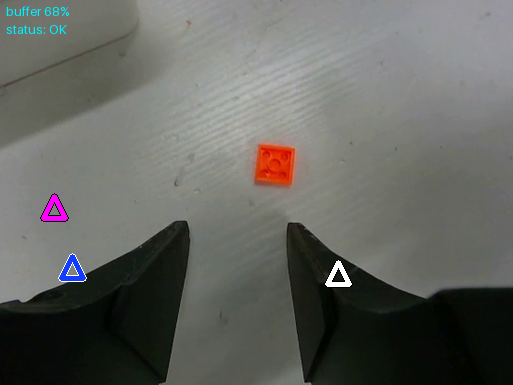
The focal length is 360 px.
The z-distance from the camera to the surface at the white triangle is 9.0 cm.
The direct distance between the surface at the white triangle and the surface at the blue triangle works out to 11.5 cm.
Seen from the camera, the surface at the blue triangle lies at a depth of 15.1 cm.
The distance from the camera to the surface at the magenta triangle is 15.3 cm.
